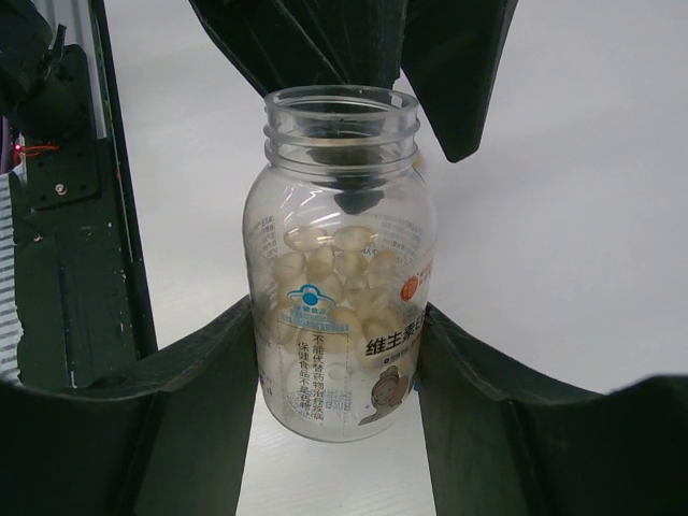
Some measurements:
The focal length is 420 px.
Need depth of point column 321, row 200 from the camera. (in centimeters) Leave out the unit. 9.3
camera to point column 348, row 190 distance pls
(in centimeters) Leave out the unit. 9.2
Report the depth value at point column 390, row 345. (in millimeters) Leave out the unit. 107
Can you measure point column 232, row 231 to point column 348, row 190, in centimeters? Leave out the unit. 33.6
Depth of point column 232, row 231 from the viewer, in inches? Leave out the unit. 16.1
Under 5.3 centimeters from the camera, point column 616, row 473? Yes.
